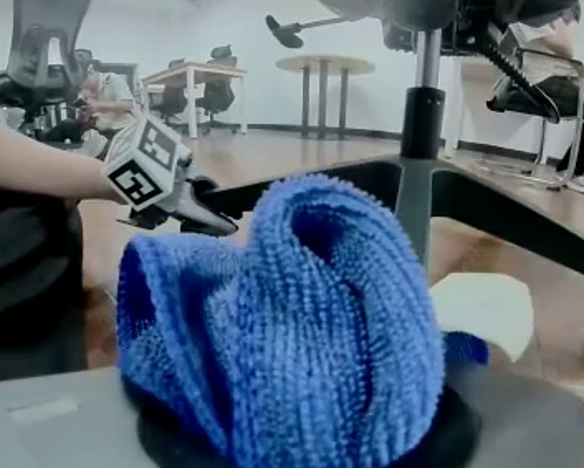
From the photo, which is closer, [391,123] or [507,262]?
[507,262]

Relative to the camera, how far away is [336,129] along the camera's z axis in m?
2.641

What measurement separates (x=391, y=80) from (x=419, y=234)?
2743 mm

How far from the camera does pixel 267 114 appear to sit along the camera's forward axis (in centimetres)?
301.7

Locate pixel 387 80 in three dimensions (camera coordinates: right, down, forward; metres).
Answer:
(0.988, -1.604, 2.217)

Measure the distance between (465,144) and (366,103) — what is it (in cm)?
112.7

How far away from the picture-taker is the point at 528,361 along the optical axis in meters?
0.185

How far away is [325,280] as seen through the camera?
0.063 m

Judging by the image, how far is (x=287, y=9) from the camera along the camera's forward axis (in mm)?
2408

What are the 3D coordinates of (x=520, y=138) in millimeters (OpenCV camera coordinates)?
(2152, -875, 1717)

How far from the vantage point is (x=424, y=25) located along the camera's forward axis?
15.7 cm

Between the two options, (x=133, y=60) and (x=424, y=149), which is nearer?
(x=424, y=149)

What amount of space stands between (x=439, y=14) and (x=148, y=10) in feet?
17.134

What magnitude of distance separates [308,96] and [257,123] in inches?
33.79

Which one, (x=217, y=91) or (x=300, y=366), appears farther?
(x=217, y=91)

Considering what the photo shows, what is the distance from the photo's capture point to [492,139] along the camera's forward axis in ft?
6.137

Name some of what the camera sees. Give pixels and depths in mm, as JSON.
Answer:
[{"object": "round table", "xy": [326, 66], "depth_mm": 2121}, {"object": "bunched blue cloth", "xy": [288, 321], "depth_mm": 61}]

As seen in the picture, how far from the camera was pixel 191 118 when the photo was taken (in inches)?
91.63
